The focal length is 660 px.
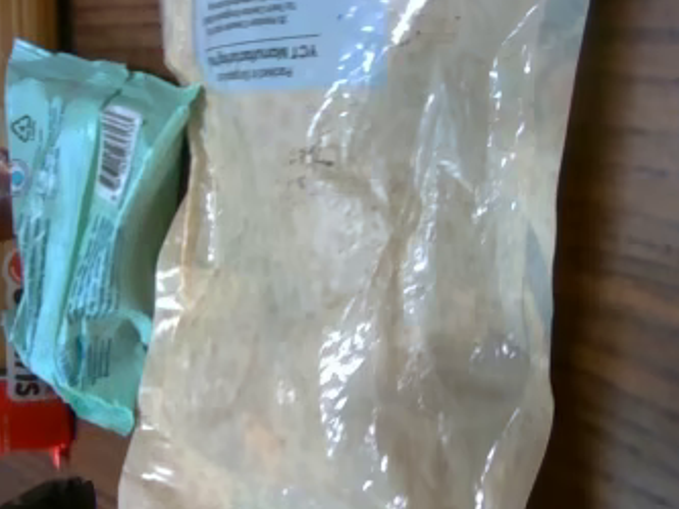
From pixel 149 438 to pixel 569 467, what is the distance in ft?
0.480

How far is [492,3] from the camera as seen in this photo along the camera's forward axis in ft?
0.425

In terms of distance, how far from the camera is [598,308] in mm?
145

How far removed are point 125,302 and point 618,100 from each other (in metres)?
0.168

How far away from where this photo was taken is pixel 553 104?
13.0 cm

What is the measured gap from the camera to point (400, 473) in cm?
16.6

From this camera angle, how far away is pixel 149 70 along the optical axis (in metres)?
0.238

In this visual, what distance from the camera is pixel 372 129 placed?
0.145 meters

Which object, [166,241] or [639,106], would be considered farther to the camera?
[166,241]

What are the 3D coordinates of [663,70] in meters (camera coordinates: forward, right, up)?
(0.128, 0.065, 0.037)

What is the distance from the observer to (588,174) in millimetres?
141

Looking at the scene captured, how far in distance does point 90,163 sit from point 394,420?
5.22 inches

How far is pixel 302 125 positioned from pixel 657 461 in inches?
4.36

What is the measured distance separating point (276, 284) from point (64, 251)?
92 mm

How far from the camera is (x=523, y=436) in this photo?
5.80 inches

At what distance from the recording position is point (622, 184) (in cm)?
13.7

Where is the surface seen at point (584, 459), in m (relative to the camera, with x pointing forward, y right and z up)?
(0.153, 0.059, -0.049)

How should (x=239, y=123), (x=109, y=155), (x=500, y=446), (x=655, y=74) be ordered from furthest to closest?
(x=109, y=155) > (x=239, y=123) > (x=500, y=446) > (x=655, y=74)

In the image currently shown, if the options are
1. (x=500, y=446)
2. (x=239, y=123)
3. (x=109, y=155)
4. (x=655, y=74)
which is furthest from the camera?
(x=109, y=155)

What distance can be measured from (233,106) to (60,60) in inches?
4.22

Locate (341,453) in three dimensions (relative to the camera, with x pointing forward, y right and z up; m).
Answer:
(0.176, 0.001, -0.053)

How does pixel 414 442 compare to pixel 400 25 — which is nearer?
pixel 400 25
